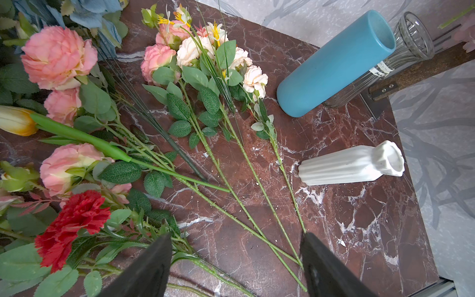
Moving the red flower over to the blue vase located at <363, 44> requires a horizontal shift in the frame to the right.
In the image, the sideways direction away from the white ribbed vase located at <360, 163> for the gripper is left.
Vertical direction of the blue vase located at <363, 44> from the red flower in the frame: up
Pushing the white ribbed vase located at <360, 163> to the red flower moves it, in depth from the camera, closer
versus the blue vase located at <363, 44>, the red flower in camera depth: closer
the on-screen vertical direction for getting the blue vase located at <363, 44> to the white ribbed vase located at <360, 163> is down
